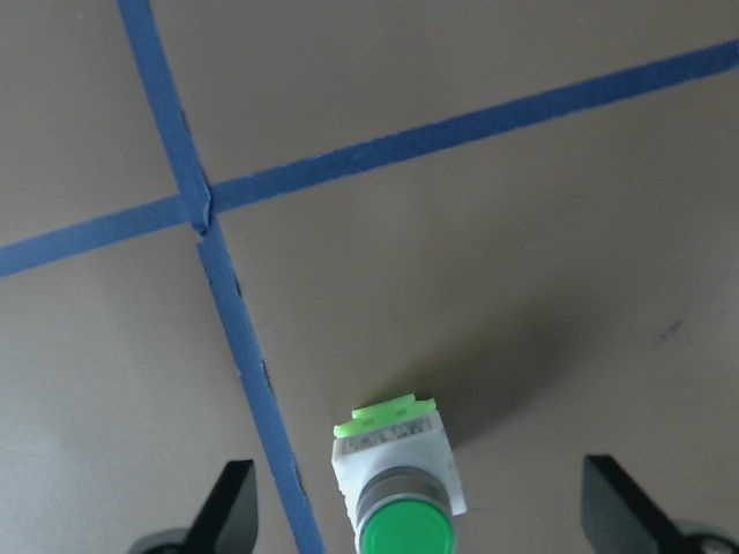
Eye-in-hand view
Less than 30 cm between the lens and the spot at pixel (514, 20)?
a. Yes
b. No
a.
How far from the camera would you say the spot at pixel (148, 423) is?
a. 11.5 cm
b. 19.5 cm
b.
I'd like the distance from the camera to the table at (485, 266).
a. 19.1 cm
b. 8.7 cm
a.
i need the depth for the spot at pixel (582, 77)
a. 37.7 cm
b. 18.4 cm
b.
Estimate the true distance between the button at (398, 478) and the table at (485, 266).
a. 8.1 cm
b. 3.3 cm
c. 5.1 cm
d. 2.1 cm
a.
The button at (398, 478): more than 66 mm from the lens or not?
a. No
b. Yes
b.
